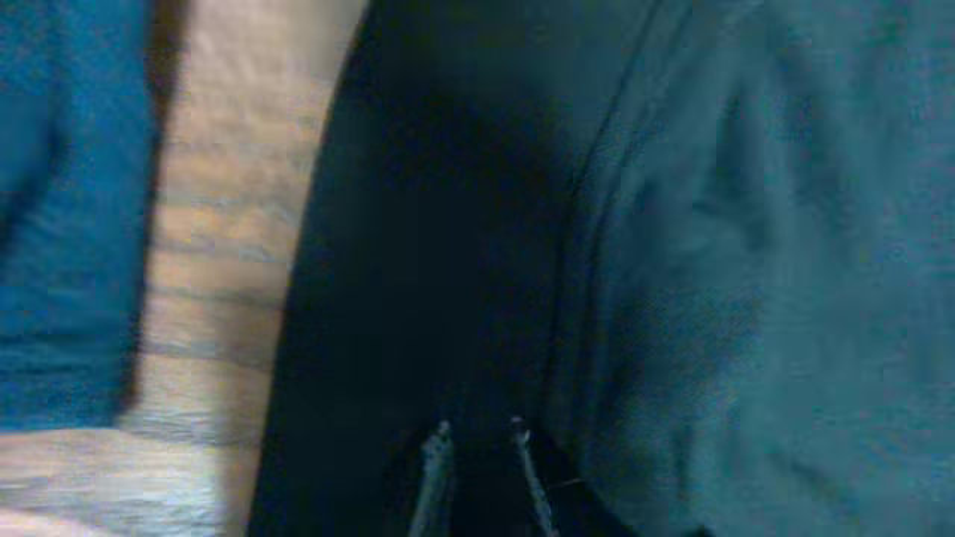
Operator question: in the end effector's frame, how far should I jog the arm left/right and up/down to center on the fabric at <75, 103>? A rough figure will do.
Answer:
left: 0.07 meters; up: 0.06 meters
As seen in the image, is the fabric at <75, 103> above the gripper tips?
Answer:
yes
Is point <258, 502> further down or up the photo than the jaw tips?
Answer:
down
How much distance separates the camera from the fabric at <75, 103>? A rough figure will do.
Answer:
roughly 0.09 meters
